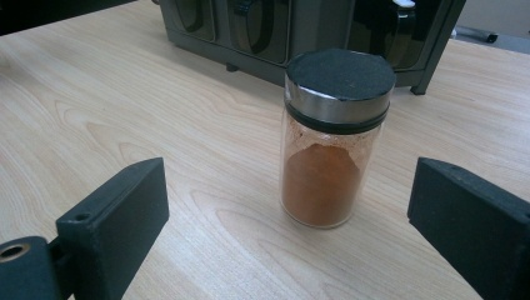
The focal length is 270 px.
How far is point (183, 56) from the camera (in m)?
0.416
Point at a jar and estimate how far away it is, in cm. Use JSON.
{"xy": [339, 80], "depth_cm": 13.0}
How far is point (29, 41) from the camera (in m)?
0.478
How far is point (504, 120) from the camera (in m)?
0.279
